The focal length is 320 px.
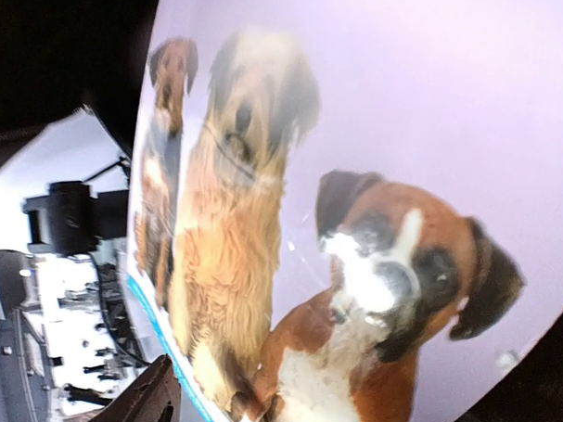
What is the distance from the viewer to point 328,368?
2.44 inches

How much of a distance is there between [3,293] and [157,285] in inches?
36.23

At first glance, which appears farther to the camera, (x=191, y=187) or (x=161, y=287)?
(x=161, y=287)

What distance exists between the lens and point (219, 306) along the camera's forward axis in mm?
93

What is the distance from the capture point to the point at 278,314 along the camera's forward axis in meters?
0.073

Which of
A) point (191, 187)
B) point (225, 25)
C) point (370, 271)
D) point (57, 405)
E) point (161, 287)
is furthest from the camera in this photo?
point (57, 405)

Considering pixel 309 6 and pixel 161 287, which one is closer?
pixel 309 6

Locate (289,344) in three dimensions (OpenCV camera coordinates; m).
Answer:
(0.002, 0.032, 0.071)

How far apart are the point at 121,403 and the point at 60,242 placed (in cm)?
31.9

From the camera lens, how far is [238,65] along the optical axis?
7.5 centimetres

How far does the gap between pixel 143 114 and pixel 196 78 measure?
51mm

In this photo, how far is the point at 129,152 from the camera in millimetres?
149

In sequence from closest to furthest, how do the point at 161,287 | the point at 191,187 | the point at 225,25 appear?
the point at 225,25 < the point at 191,187 < the point at 161,287

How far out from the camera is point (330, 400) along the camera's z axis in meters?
0.062

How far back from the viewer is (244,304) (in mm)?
83

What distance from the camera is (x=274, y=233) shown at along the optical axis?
2.81 inches

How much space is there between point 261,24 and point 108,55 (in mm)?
113

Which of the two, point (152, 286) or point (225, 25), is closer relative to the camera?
point (225, 25)

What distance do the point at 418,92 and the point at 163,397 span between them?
9.9 centimetres

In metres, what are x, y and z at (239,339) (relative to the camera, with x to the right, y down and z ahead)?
(-0.012, 0.037, 0.087)

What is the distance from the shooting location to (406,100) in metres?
0.045

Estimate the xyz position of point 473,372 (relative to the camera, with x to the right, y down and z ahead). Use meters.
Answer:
(0.031, 0.026, 0.040)

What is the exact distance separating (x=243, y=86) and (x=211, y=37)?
0.025m
